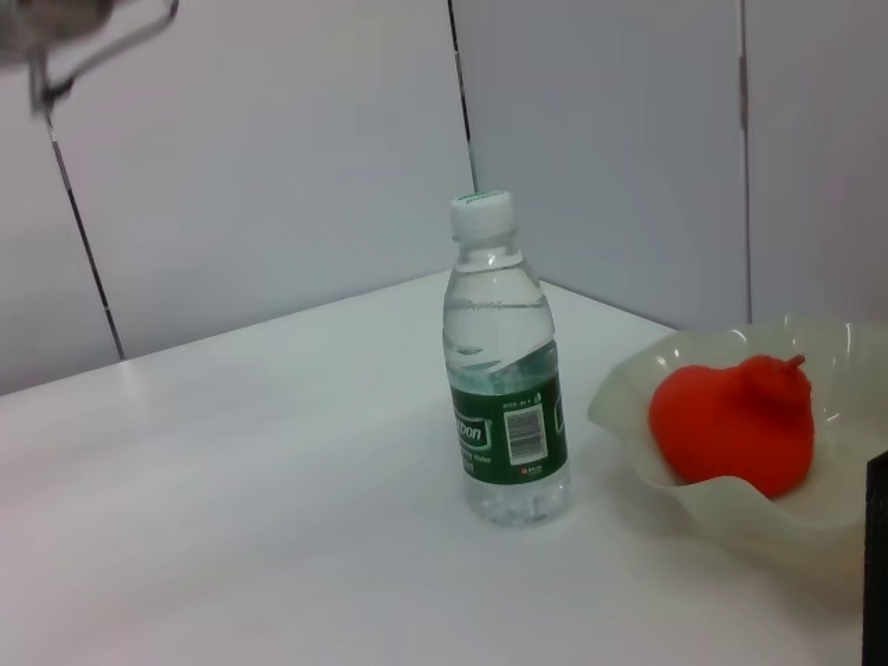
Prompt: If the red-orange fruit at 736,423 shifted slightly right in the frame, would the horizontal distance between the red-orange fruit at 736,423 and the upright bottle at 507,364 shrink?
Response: No

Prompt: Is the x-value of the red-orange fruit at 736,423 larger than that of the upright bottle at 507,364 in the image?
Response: Yes

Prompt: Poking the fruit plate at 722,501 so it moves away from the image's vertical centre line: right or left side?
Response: Left

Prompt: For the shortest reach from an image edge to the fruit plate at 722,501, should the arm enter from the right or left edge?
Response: Right

